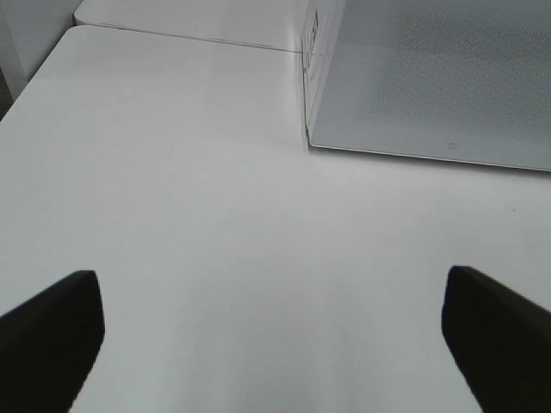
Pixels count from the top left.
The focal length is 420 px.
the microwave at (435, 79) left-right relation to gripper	right
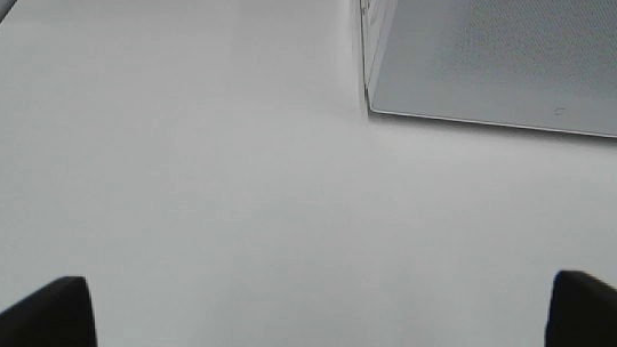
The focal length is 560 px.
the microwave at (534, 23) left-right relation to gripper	right
